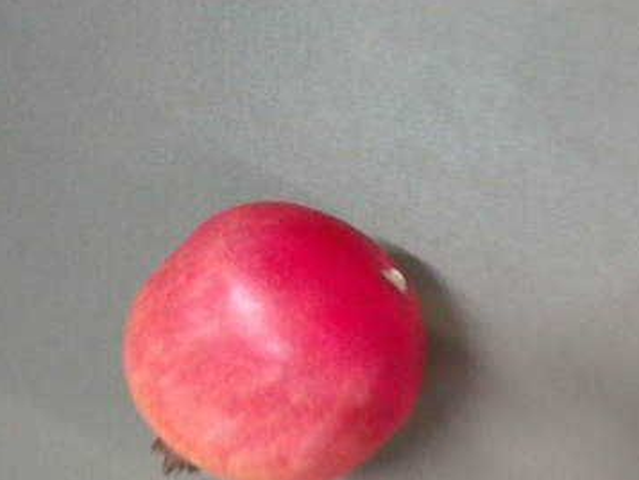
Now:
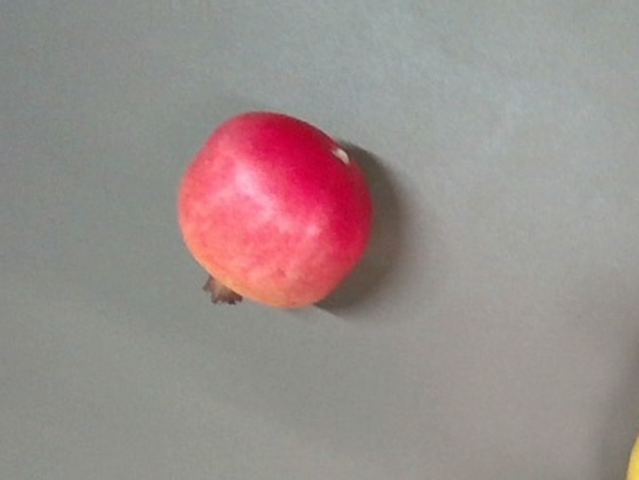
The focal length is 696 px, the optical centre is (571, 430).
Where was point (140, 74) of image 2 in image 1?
[100, 114]
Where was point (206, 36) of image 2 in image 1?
[206, 74]
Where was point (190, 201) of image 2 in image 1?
[145, 336]
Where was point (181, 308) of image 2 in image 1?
[121, 443]
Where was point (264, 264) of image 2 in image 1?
[258, 447]
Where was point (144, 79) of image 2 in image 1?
[105, 122]
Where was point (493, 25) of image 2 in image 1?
[631, 112]
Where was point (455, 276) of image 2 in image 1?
[528, 446]
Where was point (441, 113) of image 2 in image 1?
[538, 223]
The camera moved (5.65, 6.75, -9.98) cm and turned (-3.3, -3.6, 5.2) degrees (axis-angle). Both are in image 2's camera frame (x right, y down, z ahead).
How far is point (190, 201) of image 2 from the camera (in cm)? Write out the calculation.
In image 1: (145, 336)
Lens distortion: small
Corrected for the turn = (145, 336) rotated by (3.3, 3.6, -5.2) degrees = (192, 335)
Disparity in y = 335 - 201 = 134 px
Pixels from centre = 335 - 430 = -95 px
Depth = (focal length × move down - pixels from centre × move ahead) / disparity = (696 × 6.75 - (-95) × (-9.98)) / 134 = (4698 - 948.1) / 134 = 3749.9 / 134 = 28.0 cm
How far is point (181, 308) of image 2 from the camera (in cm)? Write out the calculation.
In image 1: (121, 443)
Lens distortion: small
Corrected for the turn = (121, 443) rotated by (3.3, 3.6, -5.2) degrees = (182, 440)
Disparity in y = 440 - 308 = 132 px
Pixels from centre = 440 - 430 = 10 px
Depth = (focal length × move down - pixels from centre × move ahead) / disparity = (696 × 6.75 - 10 × (-9.98)) / 132 = (4698 - (-99.8)) / 132 = 4797.8 / 132 = 36.3 cm
